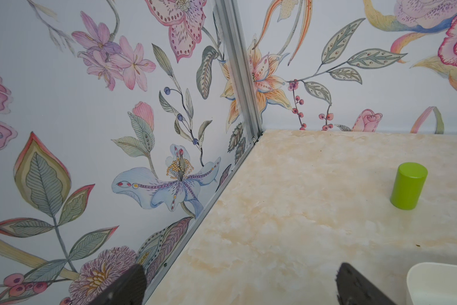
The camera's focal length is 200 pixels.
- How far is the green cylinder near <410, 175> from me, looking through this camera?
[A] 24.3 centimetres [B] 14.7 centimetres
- A
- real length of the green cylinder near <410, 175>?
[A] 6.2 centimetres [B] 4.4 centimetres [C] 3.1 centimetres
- A
